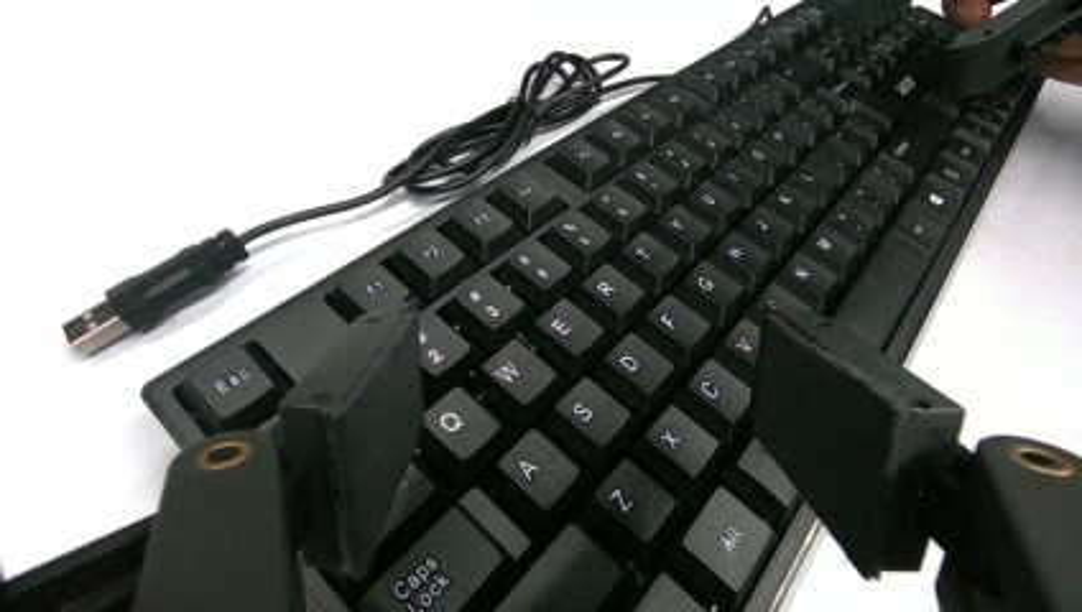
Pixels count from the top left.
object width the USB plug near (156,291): 13 millimeters.
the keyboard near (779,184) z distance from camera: 195 millimeters.
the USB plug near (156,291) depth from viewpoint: 143 millimeters.
